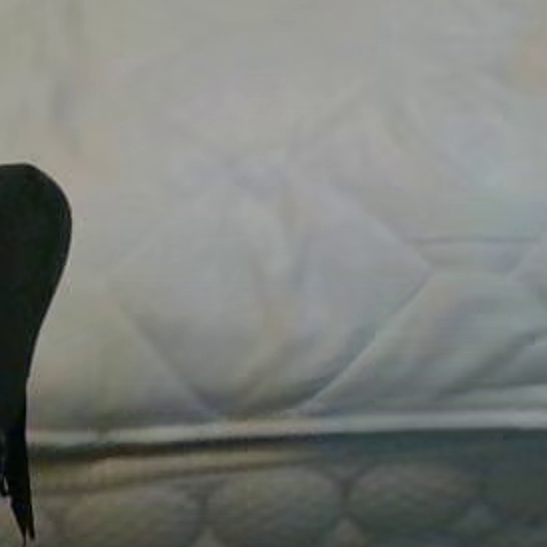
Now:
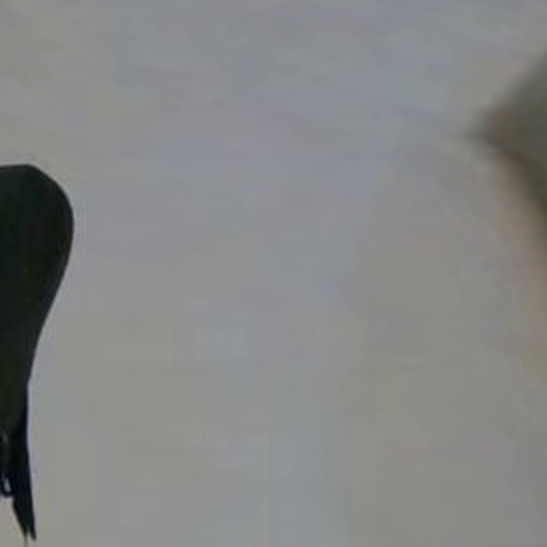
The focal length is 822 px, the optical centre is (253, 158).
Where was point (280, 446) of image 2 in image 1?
[258, 11]
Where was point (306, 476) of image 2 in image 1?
[271, 20]
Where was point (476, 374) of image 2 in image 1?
out of view
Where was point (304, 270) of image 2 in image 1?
out of view
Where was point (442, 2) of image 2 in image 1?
out of view
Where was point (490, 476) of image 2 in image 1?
[377, 19]
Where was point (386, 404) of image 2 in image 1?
out of view
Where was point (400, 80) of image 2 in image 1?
out of view
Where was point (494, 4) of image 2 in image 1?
out of view
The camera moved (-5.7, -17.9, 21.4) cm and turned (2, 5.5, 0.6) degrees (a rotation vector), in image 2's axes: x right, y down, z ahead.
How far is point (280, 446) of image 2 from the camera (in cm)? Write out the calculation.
In image 1: (258, 11)
Lens distortion: small
With the camera's turn undone = (258, 11) rotated by (-2, -5.5, -0.6) degrees = (178, 40)
Disparity in y = 40 - 446 = -406 px
Pixels from centre = 40 - 158 = -118 px
Depth = (focal length * move down - pixels from centre * move ahead) / disparity = (822 * (-17.9) - (-118) * 21.4) / (-406) = (-14713.8 - (-2525.2)) / (-406) = -12188.6 / (-406) = 30.0 cm
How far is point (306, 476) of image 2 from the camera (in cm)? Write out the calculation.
In image 1: (271, 20)
Lens distortion: small
With the camera's turn undone = (271, 20) rotated by (-2, -5.5, -0.6) degrees = (191, 49)
Disparity in y = 49 - 476 = -427 px
Pixels from centre = 49 - 158 = -109 px
Depth = (focal length * move down - pixels from centre * move ahead) / disparity = (822 * (-17.9) - (-109) * 21.4) / (-427) = (-14713.8 - (-2332.6)) / (-427) = -12381.2 / (-427) = 29.0 cm
